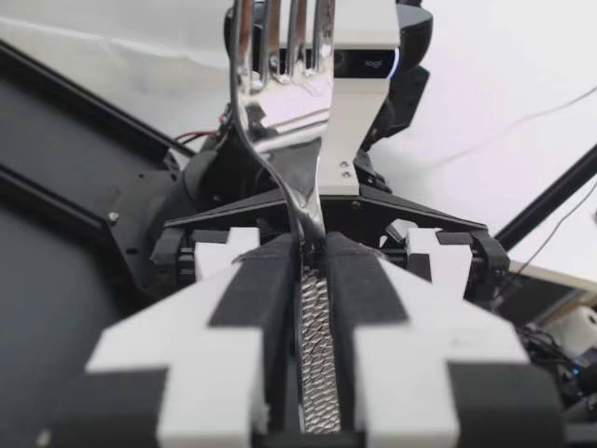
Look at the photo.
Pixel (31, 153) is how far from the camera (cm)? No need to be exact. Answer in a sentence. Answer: The camera sees pixel (31, 153) at a depth of 57 centimeters.
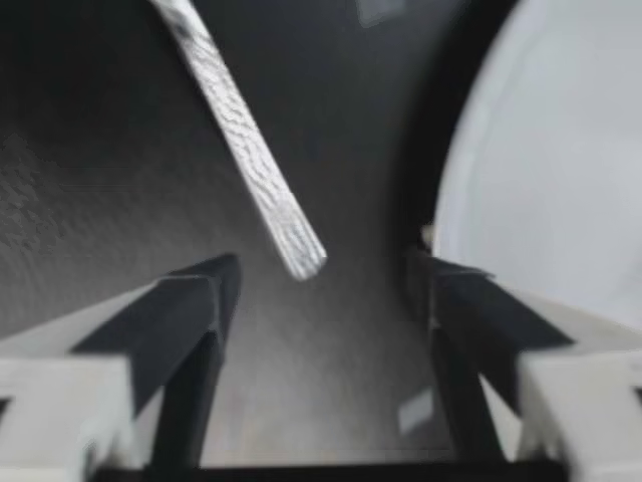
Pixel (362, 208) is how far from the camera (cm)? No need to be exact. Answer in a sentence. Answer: The camera sees pixel (362, 208) at a depth of 26 centimeters.
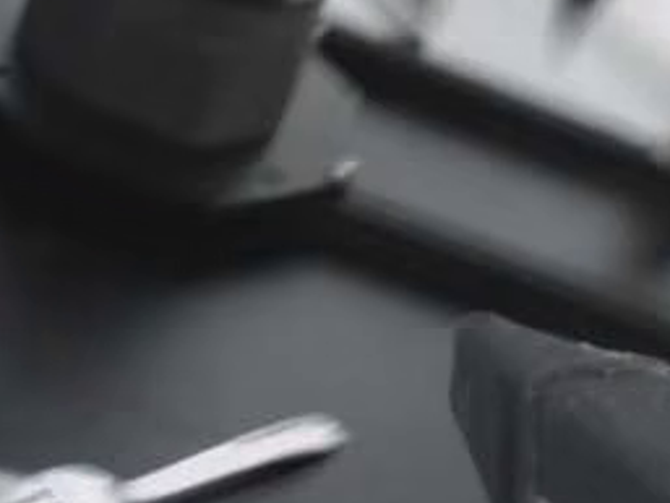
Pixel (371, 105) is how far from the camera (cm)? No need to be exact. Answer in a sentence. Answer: The camera sees pixel (371, 105) at a depth of 83 centimeters.
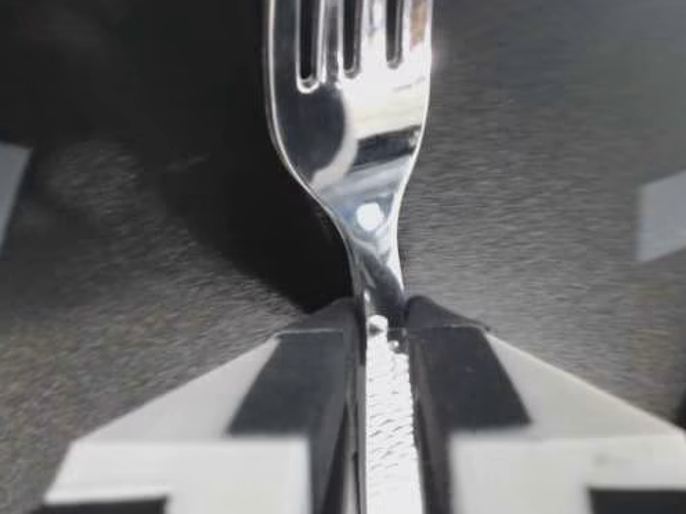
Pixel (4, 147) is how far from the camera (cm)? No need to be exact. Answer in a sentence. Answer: The camera sees pixel (4, 147) at a depth of 13 centimeters.
